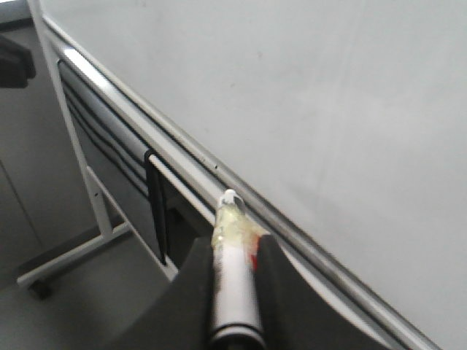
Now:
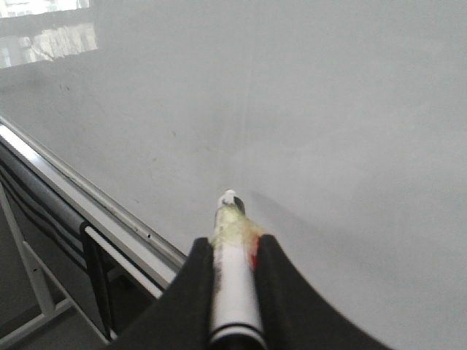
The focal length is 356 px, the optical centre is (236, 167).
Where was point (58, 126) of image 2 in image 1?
[129, 48]
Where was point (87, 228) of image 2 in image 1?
[151, 156]
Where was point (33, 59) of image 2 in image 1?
out of view
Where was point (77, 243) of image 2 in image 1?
[141, 171]
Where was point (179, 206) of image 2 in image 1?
[254, 137]
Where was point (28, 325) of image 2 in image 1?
[88, 243]
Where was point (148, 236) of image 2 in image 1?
[215, 167]
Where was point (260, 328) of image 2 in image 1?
on the gripper
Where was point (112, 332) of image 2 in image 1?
[166, 257]
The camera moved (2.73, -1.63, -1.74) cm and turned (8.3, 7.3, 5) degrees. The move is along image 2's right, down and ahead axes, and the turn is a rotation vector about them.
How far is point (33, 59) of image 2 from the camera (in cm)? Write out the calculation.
Match in image 1: out of view, so can't triangulate
Depth by eye ≈ 42.4 cm
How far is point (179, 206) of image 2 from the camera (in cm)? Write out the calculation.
Match in image 1: (254, 137)
Lens distortion: small
With the camera's turn undone = (254, 137) rotated by (-8.3, -7.3, -5) degrees = (208, 189)
Shift in x = 208 - 179 = 29 px
Pixels from centre = 208 - 236 = -28 px
Depth = (focal length · move right - pixels from centre · move ahead) / shift = (356 · 2.73 - (-28) · (-1.74)) / 29 = (971.88 - 48.72) / 29 = 923.16 / 29 = 31.8 cm
